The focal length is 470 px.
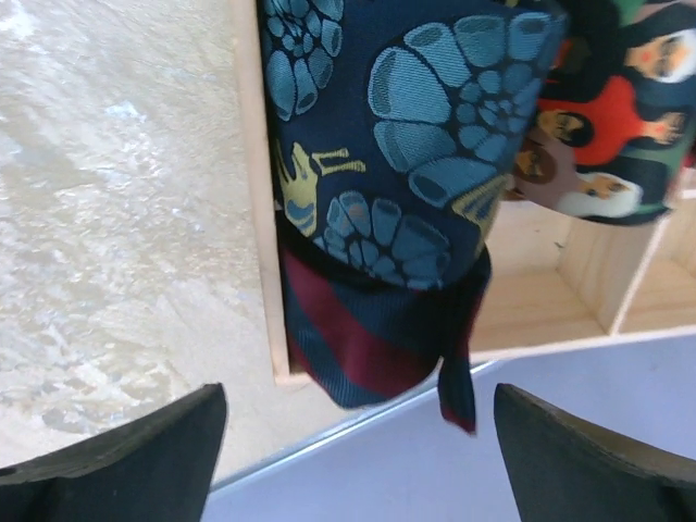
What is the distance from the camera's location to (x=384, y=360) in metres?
0.162

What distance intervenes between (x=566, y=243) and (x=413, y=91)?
0.173 meters

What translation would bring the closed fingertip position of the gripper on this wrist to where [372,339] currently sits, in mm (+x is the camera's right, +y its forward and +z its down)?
(5, 12, -12)

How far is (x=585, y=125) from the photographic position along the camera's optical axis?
0.421 feet

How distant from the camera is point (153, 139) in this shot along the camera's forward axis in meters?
0.185

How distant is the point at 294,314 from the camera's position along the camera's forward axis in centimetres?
17.4

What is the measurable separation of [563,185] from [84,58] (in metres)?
0.165

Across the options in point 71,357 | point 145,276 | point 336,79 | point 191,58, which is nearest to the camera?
point 336,79

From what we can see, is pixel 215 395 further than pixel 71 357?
No

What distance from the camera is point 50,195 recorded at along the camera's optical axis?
0.192 metres

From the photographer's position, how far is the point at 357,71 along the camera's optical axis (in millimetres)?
111

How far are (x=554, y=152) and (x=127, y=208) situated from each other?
166 mm

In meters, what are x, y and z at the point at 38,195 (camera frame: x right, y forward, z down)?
(-0.123, 0.191, -0.026)

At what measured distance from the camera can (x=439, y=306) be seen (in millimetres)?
151

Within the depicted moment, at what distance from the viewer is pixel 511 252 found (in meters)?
0.243

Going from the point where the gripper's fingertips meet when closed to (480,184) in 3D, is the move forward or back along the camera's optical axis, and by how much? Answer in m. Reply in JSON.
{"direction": "back", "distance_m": 0.033}

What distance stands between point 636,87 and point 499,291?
5.54 inches

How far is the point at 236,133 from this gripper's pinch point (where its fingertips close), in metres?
0.109

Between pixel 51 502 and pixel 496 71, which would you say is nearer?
pixel 51 502

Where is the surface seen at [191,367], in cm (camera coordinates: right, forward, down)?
(-8.5, 25.9, 5.8)

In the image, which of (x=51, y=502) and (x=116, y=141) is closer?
(x=51, y=502)

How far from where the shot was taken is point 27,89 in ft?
0.551

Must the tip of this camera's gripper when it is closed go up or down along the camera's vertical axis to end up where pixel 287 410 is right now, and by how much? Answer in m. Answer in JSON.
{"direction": "down", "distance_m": 0.055}

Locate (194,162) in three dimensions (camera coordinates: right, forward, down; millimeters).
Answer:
(-62, 193, -40)

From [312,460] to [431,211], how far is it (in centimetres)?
28.9

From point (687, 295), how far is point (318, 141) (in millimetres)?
220

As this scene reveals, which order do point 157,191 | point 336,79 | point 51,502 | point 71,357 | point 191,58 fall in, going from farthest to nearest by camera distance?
point 71,357 → point 157,191 → point 191,58 → point 336,79 → point 51,502
